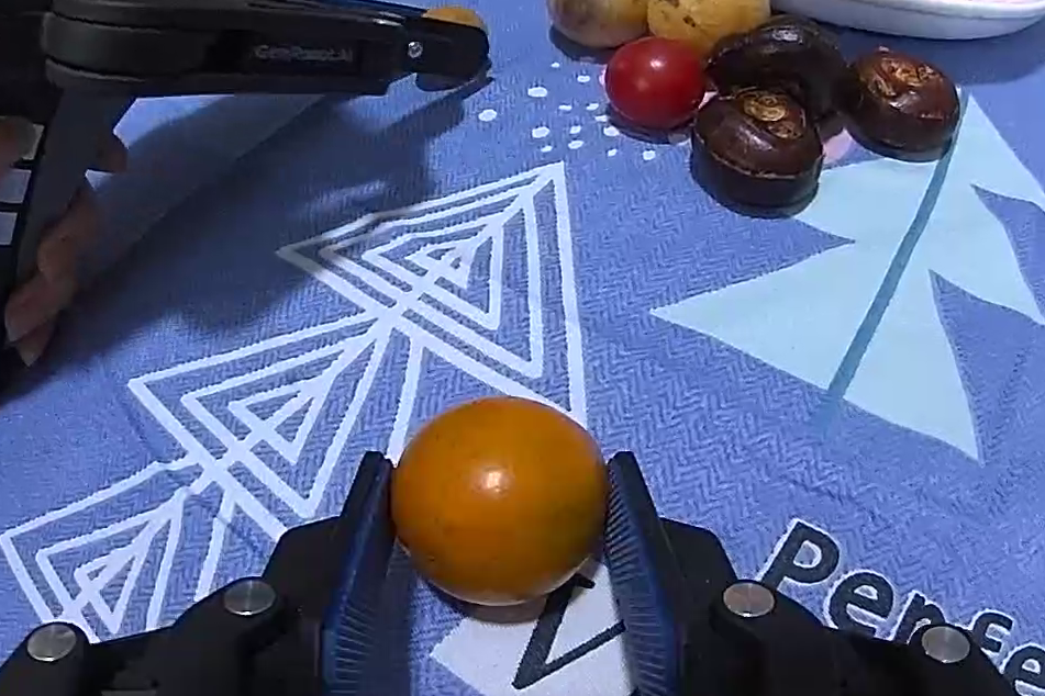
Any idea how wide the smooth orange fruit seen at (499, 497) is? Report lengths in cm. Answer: 3.6 centimeters.
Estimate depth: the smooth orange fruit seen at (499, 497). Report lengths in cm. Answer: 10.2 centimeters.
